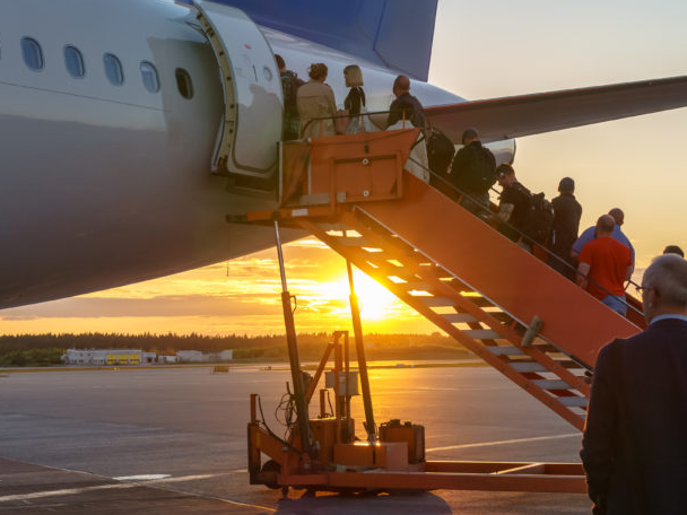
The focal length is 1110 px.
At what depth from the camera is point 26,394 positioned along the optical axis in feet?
111

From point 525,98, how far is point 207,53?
13.1 ft

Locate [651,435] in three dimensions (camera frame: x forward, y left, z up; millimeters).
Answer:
(4634, -1268, -731)

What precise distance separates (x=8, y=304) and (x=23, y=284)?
758 mm

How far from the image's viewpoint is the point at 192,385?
127 feet

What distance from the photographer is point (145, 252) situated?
13340 mm

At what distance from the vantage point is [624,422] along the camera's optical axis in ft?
15.5

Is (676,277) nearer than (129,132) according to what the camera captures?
Yes

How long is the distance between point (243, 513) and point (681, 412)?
24.7 feet

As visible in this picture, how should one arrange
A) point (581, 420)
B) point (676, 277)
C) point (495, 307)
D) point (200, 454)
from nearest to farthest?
point (676, 277) → point (581, 420) → point (495, 307) → point (200, 454)

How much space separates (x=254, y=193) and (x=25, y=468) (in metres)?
5.30

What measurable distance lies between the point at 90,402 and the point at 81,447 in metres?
11.4

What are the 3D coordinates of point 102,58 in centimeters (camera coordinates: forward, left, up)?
(1179, 257, 213)

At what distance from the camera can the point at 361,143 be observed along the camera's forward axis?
1323cm

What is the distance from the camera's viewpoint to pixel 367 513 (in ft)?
38.0

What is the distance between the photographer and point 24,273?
39.2 feet

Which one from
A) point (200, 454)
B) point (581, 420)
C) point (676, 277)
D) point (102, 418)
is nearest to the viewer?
point (676, 277)

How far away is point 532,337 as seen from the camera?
11826mm

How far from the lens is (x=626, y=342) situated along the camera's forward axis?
4.75m

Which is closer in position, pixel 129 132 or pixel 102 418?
pixel 129 132

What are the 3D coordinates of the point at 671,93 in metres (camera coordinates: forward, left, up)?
(13.62, -4.03, 2.02)

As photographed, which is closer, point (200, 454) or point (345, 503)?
point (345, 503)

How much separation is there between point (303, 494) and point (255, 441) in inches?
32.3
